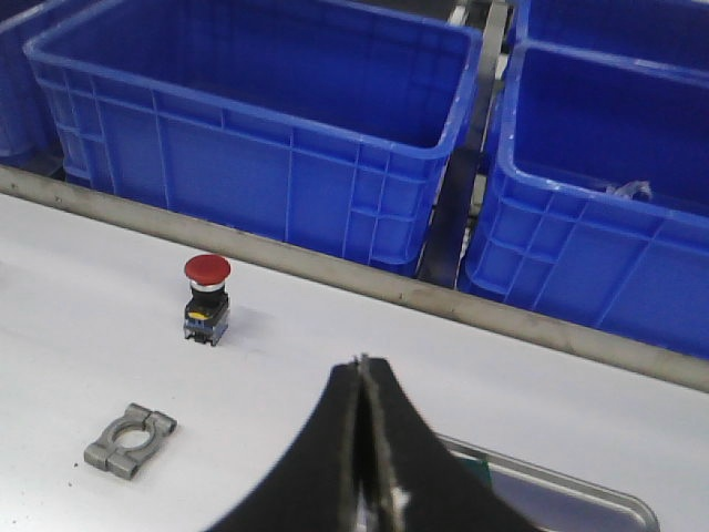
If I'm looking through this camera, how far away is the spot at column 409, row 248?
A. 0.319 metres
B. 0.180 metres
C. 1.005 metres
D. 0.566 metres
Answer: D
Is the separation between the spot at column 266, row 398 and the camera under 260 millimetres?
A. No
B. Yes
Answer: A
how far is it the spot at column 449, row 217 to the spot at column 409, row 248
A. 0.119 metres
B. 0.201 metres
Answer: A
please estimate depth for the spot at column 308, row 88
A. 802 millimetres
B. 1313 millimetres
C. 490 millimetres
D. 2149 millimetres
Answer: A
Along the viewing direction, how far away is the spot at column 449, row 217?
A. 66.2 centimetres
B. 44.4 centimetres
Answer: A
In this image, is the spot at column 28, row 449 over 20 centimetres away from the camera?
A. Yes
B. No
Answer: A
